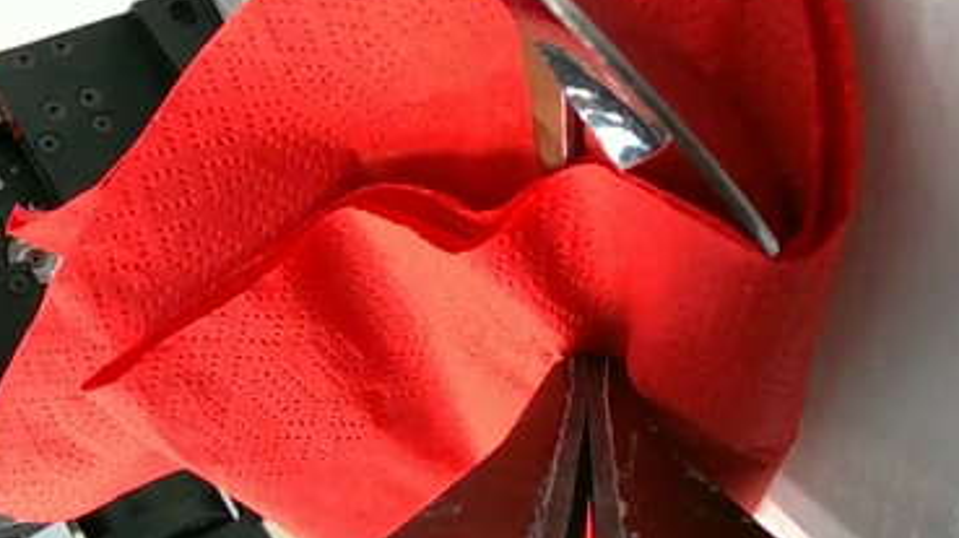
Prompt: Work out how far the gripper fingertips are from the half-folded red napkin at pixel (x=284, y=276). Answer in centimetres.
Response: 4.6 centimeters

